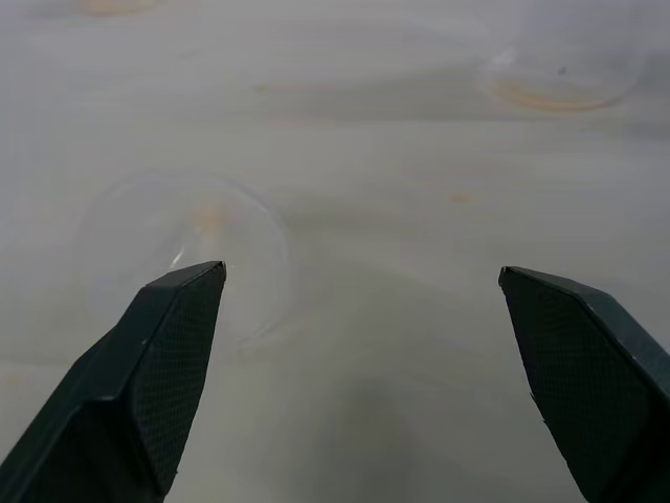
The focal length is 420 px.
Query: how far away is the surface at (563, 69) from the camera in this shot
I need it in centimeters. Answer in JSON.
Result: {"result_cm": 25.6}
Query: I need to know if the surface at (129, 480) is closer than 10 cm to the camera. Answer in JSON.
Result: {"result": true}
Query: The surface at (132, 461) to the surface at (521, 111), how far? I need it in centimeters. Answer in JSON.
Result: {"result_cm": 24.0}
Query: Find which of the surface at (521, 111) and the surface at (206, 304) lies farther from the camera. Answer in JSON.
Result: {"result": "surface at (521, 111)"}
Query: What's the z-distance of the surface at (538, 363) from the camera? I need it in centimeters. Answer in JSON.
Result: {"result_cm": 8.4}
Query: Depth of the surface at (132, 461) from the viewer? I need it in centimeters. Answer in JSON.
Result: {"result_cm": 6.1}
